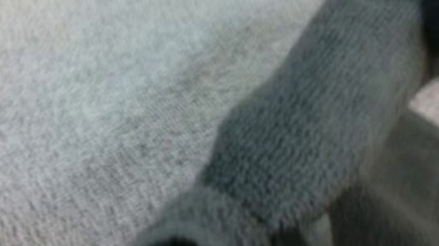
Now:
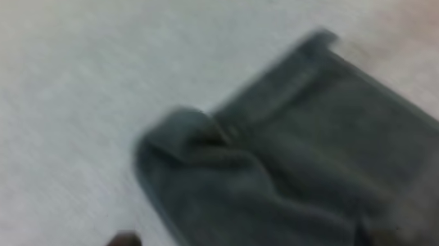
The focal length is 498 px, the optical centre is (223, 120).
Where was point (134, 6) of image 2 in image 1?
out of view
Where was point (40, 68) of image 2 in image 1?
out of view
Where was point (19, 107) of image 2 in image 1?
out of view
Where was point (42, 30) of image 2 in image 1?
out of view
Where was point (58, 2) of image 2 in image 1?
out of view
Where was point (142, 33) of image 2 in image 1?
out of view
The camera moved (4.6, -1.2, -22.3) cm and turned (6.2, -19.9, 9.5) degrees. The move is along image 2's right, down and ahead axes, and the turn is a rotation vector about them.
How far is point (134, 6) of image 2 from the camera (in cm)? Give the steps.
Same point in image 1: out of view, so can't triangulate
Depth ≈ 49.3 cm
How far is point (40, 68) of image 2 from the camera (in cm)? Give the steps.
Same point in image 1: out of view, so can't triangulate
Depth ≈ 44.7 cm
